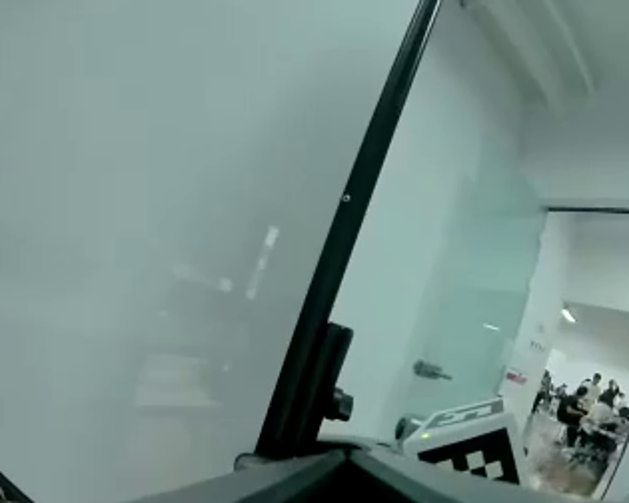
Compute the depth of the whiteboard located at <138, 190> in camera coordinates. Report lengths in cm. Around 24.2 cm.
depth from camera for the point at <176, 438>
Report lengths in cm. Its depth is about 20.0 cm.
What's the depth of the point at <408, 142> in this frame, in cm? The camera is 138.9 cm from the point at <408, 142>.
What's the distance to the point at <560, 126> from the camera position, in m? It's roughly 1.908 m from the lens.
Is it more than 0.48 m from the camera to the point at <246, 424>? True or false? false
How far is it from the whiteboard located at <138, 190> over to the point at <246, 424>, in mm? The distance is about 211 mm.
